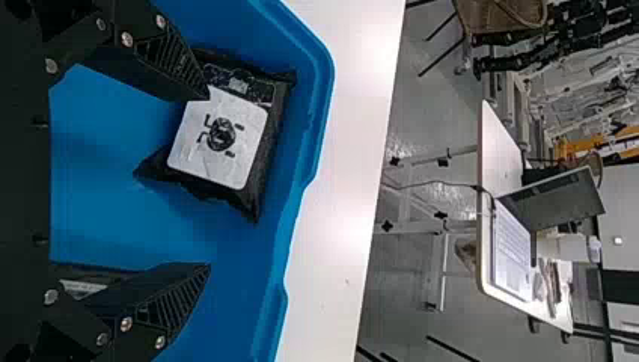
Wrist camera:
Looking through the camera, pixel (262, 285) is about 22.2 cm away.
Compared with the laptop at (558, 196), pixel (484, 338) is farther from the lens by 159.3 cm.
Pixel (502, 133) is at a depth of 112.0 cm.
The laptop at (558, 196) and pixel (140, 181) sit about 105.9 cm from each other.
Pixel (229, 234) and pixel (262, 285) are 6.2 cm apart.
